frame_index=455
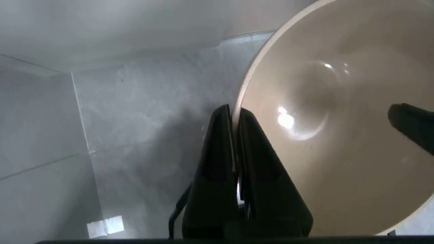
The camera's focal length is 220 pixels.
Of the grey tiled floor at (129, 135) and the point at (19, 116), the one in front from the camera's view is the point at (19, 116).
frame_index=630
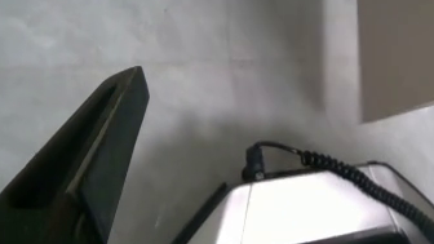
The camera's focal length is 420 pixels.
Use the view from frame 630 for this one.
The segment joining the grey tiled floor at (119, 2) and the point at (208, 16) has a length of 17.0 centimeters.
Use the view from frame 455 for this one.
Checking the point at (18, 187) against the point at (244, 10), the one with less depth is the point at (18, 187).
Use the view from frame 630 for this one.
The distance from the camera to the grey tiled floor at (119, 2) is 81.6 centimeters.
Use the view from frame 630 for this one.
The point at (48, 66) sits 78.1 centimeters from the camera.
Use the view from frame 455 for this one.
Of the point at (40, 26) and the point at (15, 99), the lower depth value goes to the point at (40, 26).
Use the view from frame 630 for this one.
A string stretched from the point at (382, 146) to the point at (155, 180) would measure 46.4 centimeters.
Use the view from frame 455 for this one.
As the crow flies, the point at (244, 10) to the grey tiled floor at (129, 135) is 47.8 centimeters.
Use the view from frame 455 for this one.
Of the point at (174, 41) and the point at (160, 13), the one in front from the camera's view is the point at (160, 13).
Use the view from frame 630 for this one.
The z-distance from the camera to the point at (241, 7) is 85.4 centimeters.
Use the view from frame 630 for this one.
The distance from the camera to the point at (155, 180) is 78.1 centimeters.
